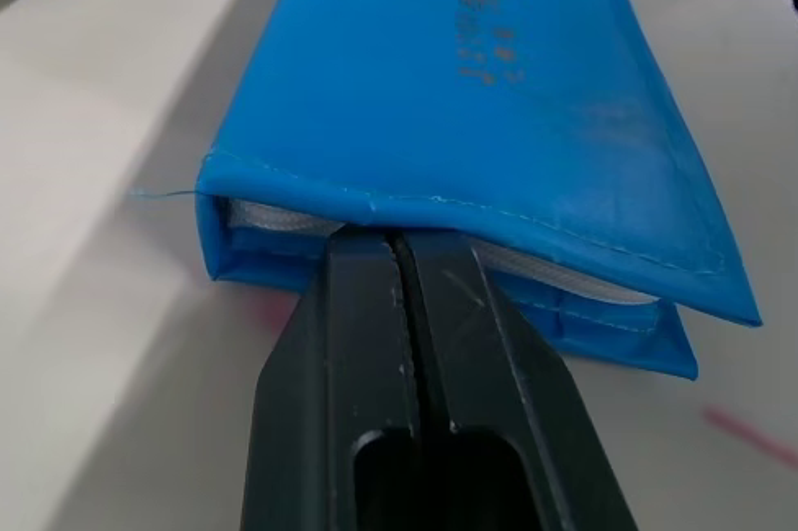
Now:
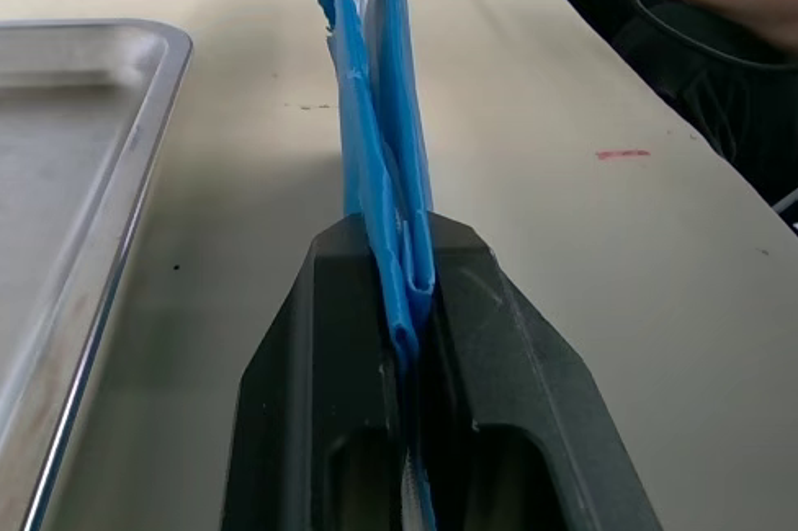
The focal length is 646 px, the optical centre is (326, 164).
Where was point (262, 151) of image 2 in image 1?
out of view
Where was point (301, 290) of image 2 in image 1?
on the gripper
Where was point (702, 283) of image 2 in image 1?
[687, 66]
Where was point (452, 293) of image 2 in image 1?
on the gripper
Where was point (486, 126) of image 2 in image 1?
out of view
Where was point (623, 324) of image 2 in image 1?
hidden
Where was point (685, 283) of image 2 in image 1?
[672, 61]
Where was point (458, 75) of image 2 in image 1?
out of view
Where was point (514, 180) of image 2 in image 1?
out of view
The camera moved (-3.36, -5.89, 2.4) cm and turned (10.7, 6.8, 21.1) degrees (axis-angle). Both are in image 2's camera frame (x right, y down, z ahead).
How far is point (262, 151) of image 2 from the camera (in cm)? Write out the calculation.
In image 1: out of view, so can't triangulate
Depth by eye ≈ 24.1 cm
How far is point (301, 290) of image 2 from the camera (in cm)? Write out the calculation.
In image 1: it moves with the camera, so can't triangulate
Depth by eye ≈ 7.2 cm
